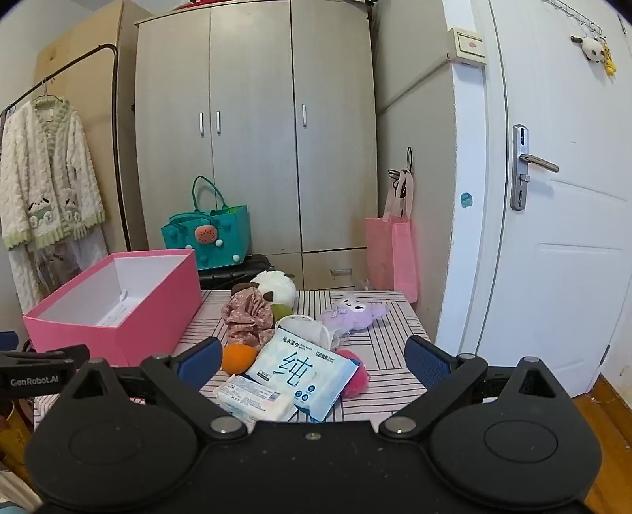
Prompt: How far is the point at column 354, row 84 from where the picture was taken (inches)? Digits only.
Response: 42.2

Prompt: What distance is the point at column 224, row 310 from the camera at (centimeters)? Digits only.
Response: 40.5

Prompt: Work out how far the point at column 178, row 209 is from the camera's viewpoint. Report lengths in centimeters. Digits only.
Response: 116.7

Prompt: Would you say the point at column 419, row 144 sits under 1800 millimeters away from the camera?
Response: yes

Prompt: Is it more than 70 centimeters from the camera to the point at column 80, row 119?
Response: yes

